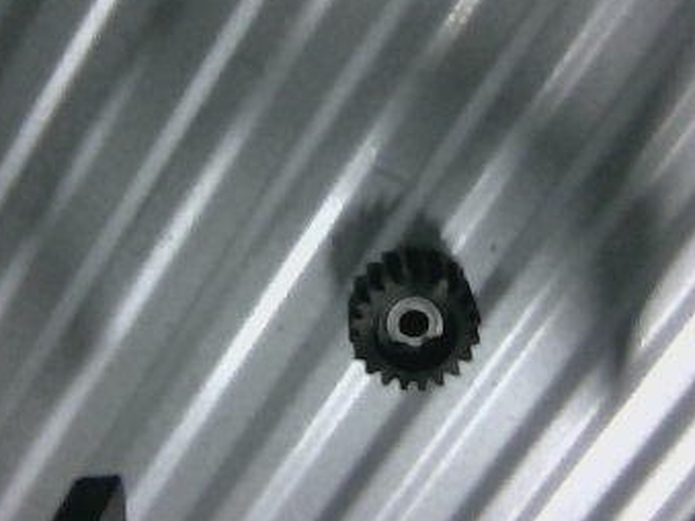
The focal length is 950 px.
Measured from the fingertips in the gripper frame, the gear lies 0.000 metres right, 0.032 metres up and 0.004 metres back.
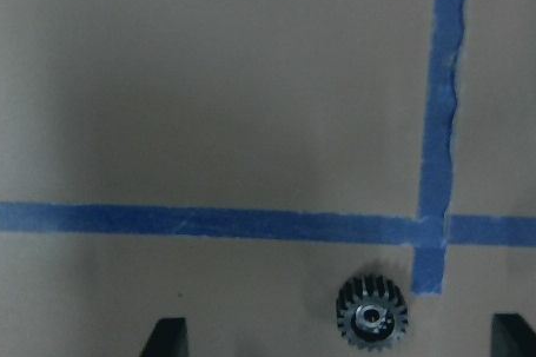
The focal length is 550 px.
Measured from the fingertips in the gripper frame, the gear lies 0.011 metres right, 0.004 metres up and 0.010 metres forward.
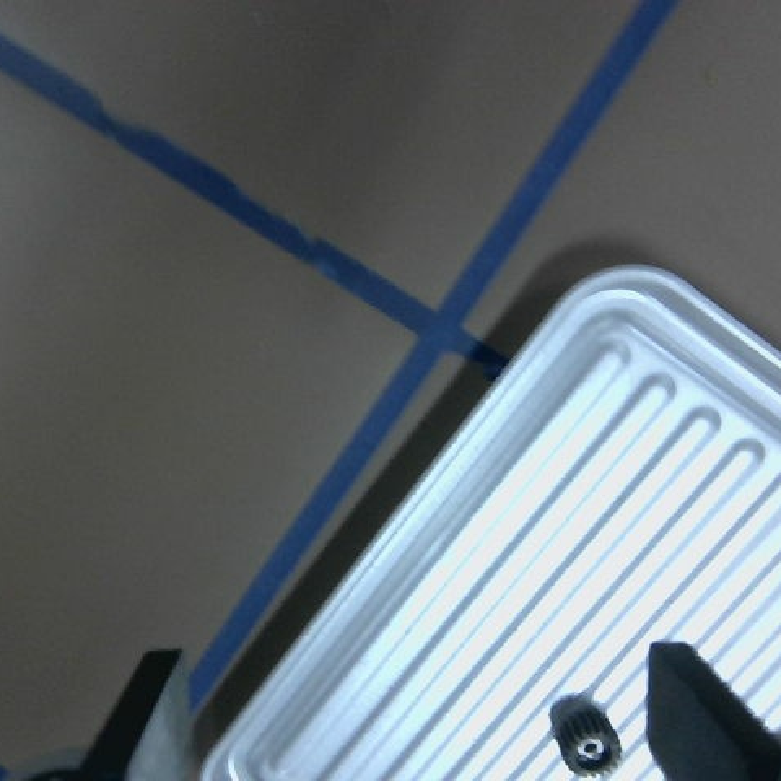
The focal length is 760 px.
Measured from the fingertips in the gripper frame, the ribbed metal tray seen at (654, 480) lies 0.091 metres right, 0.015 metres up and 0.105 metres forward.
